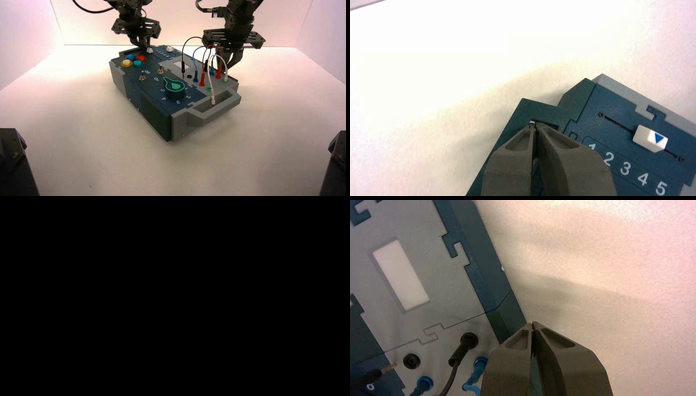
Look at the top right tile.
For the white slider at [649, 138], the width is 0.014 m.
The depth at the white slider at [649, 138] is 0.126 m.
